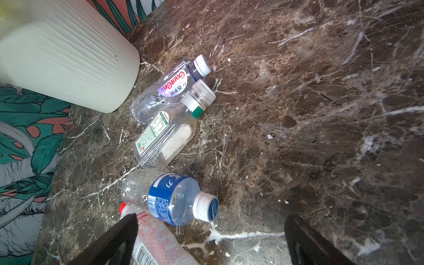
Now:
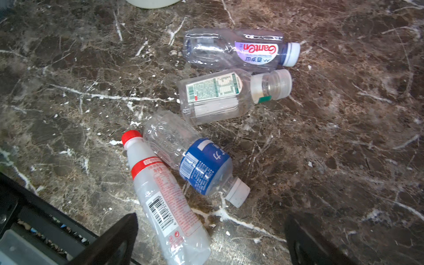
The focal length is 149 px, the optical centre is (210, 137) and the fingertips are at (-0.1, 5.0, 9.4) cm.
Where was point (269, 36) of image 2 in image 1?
[176, 68]
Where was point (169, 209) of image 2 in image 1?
[151, 255]
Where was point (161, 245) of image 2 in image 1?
out of view
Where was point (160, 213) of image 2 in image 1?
[145, 261]
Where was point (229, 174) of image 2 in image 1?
[194, 193]
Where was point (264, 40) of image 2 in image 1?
[174, 73]
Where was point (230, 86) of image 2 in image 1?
[161, 122]
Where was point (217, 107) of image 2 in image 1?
[161, 144]
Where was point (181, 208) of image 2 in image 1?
[162, 249]
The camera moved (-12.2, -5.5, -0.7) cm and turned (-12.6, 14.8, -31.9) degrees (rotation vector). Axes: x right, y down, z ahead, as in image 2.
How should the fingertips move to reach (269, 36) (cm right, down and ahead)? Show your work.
Match in image 1: (176, 68)
Lens distortion: small
Corrected for the turn = (176, 68) rotated by (12.6, -14.8, 31.9) degrees = (189, -4)
Disparity in x = 189 - 269 = -80 px
Pixels from centre = 189 - 210 = -21 px
Depth = (focal length · move right - pixels from centre · move ahead) / disparity = (149 · (-12.2) - (-21) · (-0.7)) / (-80) = (-1817.8 - 14.7) / (-80) = -1832.5 / (-80) = 22.9 cm
Right of the camera ≈ 9.1 cm
Down from the camera ≈ -14.5 cm
From the fingertips = (right, down, depth) - fingertips = (9.1, -14.5, 22.9) - (-0.1, 5.0, 9.4) = (9.2, -19.5, 13.5) cm
Between the fingers? no
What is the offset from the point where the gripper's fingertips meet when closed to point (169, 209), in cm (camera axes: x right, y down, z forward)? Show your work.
Match in image 1: (151, 255)
Lens distortion: small
Corrected for the turn = (151, 255) rotated by (12.6, -14.8, 31.9) degrees = (60, 167)
Disparity in x = 60 - 169 = -109 px
Pixels from centre = 60 - 210 = -150 px
Depth = (focal length · move right - pixels from centre · move ahead) / disparity = (149 · (-12.2) - (-150) · (-0.7)) / (-109) = (-1817.8 - 105) / (-109) = -1922.8 / (-109) = 17.6 cm
Right of the camera ≈ -4.8 cm
Down from the camera ≈ 8.0 cm
From the fingertips = (right, down, depth) - fingertips = (-4.8, 8.0, 17.6) - (-0.1, 5.0, 9.4) = (-4.7, 3.0, 8.2) cm
Between the fingers? no
